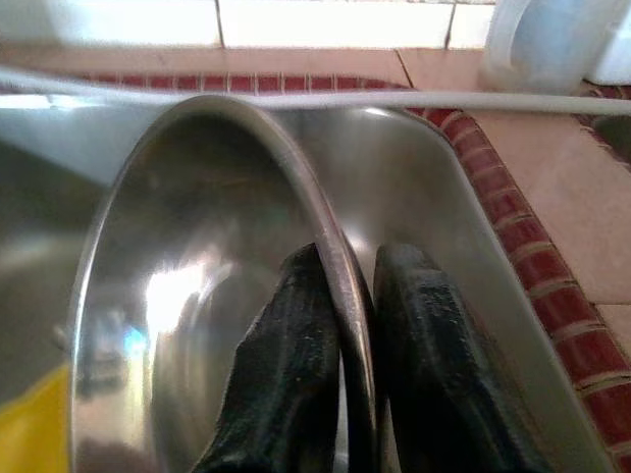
Give me the range from the camera to the spot at (192, 449). I need it in cm. Roughly is fine. 16cm
Okay, how far behind the spot at (540, 260) does the spot at (67, 98) sit? I need it in cm. Roughly is fine. 11cm
depth from camera for the spot at (144, 217)
I need it in cm. Roughly is fine. 17cm
